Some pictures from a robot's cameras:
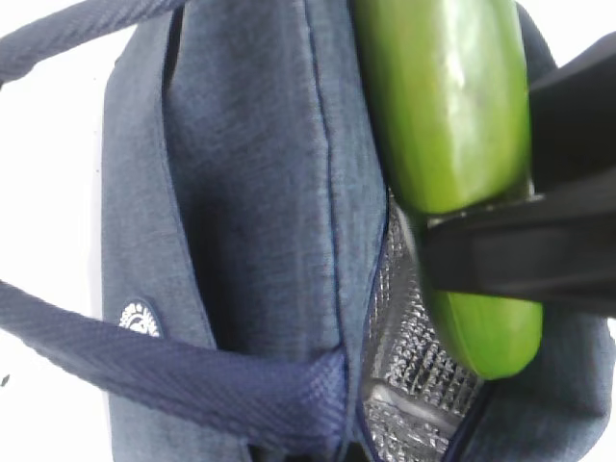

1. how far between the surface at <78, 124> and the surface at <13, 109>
Close to 3.5cm.
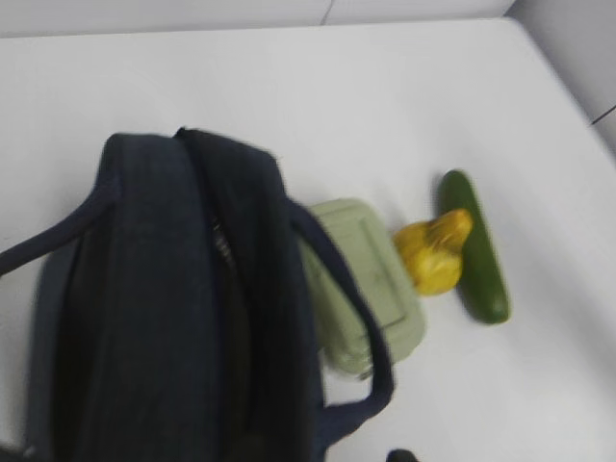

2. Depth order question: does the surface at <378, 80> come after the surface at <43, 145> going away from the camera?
yes
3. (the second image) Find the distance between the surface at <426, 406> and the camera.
41.9cm.
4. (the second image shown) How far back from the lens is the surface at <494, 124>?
It's roughly 56.8cm from the lens.
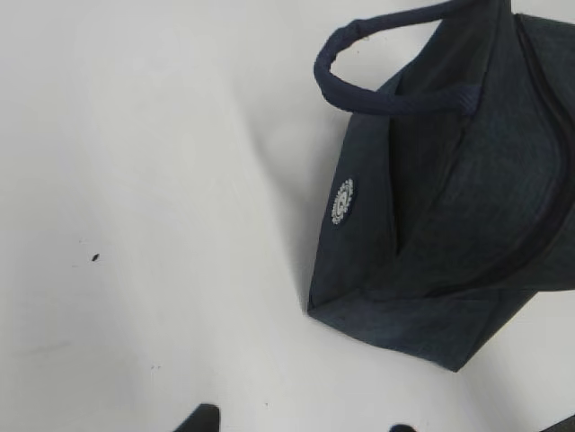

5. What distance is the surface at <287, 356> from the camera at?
Approximately 31.7cm.
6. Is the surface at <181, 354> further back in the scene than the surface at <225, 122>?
no
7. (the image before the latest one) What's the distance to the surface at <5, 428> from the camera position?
Roughly 31.6cm from the viewpoint.
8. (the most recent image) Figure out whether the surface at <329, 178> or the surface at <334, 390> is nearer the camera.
Going with the surface at <334, 390>.
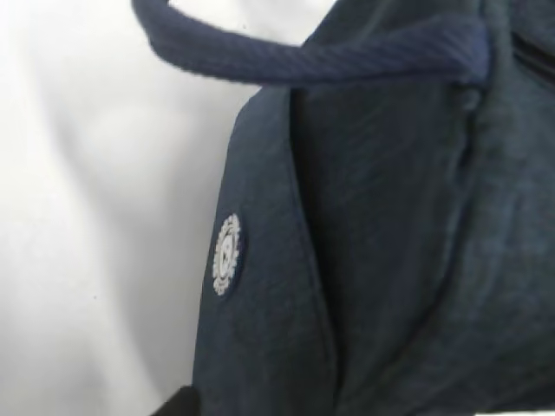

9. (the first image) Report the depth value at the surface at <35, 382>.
Its depth is about 26.2cm.
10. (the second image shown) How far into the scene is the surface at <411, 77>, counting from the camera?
Roughly 55.6cm from the viewpoint.
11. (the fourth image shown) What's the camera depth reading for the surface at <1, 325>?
Depth: 18.2cm.
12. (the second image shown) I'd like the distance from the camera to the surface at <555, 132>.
59.0cm.
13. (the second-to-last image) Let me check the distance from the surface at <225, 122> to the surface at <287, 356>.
Looks like 20.3cm.
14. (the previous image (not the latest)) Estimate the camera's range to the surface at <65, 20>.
Looks like 40.6cm.
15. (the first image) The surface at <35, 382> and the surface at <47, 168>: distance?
12.1cm or so.
